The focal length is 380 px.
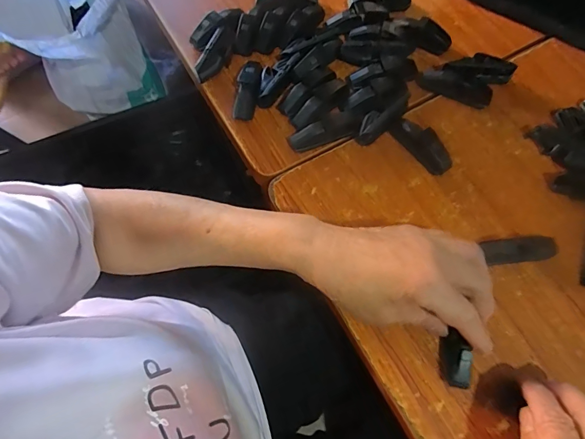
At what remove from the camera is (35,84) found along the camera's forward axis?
1.15m

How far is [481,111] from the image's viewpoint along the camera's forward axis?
0.40 metres

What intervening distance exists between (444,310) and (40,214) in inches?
11.25

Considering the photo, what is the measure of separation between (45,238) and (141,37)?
69.8cm

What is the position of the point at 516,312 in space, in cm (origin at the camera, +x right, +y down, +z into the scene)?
(19.1, 7.9, 32.7)

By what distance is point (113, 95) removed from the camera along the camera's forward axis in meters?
0.69

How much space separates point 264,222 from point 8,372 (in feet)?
0.59

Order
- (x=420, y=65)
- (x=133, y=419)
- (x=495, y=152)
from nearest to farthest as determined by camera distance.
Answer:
(x=133, y=419)
(x=495, y=152)
(x=420, y=65)

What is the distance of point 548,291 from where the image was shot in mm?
333

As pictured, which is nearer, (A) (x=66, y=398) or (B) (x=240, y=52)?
(A) (x=66, y=398)

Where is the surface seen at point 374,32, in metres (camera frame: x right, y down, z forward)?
(0.093, -0.211, 0.430)

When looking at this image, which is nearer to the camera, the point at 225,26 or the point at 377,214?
the point at 377,214

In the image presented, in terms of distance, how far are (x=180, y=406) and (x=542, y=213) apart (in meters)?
0.35

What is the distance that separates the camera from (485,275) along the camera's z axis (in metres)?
0.29

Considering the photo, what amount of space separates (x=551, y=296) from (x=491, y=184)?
11.4cm

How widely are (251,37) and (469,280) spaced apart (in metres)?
0.34

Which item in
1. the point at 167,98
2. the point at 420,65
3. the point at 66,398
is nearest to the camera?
the point at 66,398

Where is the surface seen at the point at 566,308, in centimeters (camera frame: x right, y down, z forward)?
(23.6, 7.7, 32.9)

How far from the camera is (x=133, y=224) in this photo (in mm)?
308

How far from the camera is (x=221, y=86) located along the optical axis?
417 mm

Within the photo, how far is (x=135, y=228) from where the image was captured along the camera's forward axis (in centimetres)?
30.8

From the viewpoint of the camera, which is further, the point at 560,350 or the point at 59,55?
the point at 59,55

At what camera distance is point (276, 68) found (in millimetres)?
407
